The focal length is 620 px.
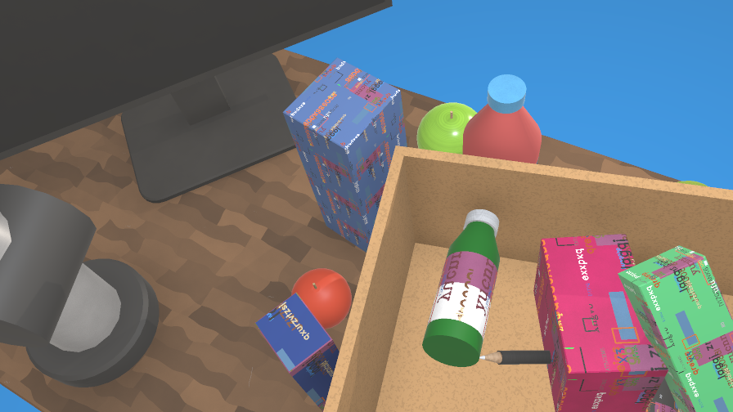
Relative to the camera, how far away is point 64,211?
0.54 metres

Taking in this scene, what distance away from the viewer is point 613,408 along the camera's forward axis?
47.6cm

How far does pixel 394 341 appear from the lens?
0.62 meters

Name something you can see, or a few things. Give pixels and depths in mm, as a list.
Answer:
- bottle (465, 293): 488 mm
- box (348, 145): 499 mm

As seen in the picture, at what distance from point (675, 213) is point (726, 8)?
72.87 inches

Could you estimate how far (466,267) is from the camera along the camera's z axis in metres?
0.51

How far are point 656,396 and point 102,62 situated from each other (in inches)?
24.27

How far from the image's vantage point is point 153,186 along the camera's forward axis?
74.8 cm

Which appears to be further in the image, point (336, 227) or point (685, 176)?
point (685, 176)

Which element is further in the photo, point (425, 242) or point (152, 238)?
point (152, 238)

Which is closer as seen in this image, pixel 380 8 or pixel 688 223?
pixel 688 223

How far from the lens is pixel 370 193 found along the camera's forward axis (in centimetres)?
57.9

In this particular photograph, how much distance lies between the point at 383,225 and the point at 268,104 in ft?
1.16

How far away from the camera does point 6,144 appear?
2.260ft

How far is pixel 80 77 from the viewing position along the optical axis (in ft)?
2.16

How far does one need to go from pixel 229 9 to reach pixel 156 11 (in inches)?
2.95

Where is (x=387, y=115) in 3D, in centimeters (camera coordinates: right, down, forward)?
(1.8, -7.6, 52.6)

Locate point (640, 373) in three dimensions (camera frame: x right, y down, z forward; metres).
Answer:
(0.190, 0.116, 0.430)
